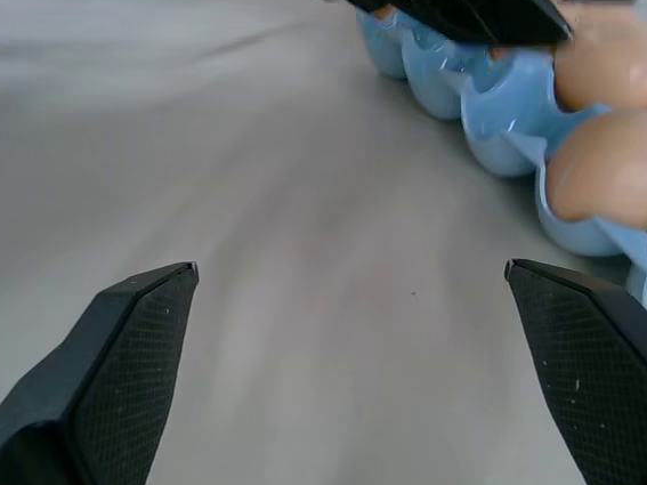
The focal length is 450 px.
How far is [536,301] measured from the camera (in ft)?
0.292

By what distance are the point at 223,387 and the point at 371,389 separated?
4.5cm

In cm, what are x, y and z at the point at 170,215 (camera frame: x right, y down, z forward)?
(-6.0, -1.1, 17.9)

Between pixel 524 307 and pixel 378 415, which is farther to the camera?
pixel 378 415

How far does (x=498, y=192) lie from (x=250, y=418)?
143 mm

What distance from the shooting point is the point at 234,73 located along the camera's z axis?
25.0 cm

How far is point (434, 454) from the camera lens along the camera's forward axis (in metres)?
0.125

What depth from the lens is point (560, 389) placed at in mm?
80

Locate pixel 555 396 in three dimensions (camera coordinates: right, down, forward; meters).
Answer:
(0.042, 0.028, 0.082)

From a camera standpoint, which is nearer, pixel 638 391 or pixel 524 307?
pixel 638 391

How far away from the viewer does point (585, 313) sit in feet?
0.237

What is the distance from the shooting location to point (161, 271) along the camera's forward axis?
91mm

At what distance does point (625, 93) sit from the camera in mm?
182

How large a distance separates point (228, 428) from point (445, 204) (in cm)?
12.5

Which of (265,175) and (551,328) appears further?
(265,175)

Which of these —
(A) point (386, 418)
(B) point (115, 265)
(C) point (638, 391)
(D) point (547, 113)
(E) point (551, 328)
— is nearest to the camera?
(C) point (638, 391)

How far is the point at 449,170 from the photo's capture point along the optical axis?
21.1cm

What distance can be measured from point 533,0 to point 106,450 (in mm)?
138

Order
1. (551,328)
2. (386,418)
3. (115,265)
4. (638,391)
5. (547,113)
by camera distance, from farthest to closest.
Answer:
(547,113) → (115,265) → (386,418) → (551,328) → (638,391)

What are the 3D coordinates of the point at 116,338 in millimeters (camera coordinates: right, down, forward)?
(-30, 14, 66)

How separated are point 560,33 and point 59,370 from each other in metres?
0.139

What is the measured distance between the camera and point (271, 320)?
6.02 inches

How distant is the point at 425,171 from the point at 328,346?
102 mm
